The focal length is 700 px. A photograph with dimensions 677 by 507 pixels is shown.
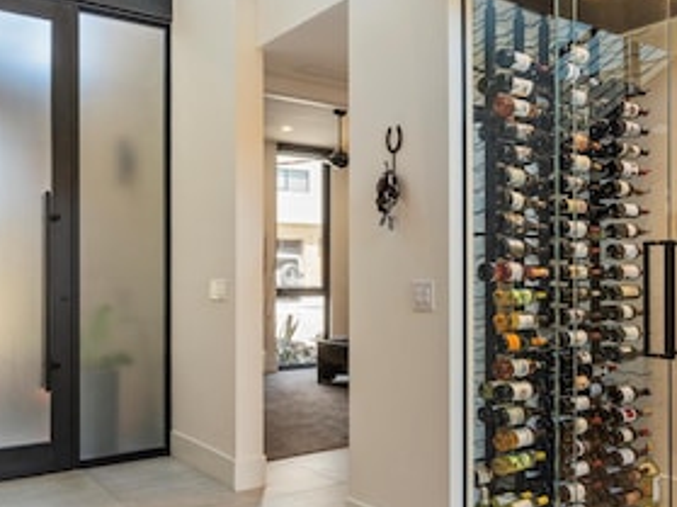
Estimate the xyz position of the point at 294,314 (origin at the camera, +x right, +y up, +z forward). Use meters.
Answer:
(-0.59, -0.84, 9.48)

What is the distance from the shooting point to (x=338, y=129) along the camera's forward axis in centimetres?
796

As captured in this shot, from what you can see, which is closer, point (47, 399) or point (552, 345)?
point (552, 345)

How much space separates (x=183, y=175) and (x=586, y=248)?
8.92 ft

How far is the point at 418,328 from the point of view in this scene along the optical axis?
9.55 ft

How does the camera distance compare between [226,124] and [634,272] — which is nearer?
[634,272]

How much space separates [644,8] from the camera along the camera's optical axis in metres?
3.11

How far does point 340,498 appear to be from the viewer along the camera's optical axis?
3843 millimetres

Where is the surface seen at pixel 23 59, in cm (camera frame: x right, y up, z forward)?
(-191, 117, 425)

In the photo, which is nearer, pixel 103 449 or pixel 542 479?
pixel 542 479

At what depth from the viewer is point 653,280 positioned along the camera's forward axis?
10.4 feet

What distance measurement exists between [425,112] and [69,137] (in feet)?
8.24

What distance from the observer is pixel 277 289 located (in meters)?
9.30

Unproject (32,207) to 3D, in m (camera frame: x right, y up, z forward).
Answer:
(-1.86, 0.28, 4.25)

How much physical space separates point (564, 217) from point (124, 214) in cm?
293

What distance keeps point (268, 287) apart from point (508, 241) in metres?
6.07

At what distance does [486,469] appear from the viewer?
2.81 meters

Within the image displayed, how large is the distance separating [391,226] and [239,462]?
183cm

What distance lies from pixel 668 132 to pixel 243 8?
240 centimetres

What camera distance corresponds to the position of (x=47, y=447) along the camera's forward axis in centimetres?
425

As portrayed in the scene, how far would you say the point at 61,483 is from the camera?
13.4 ft
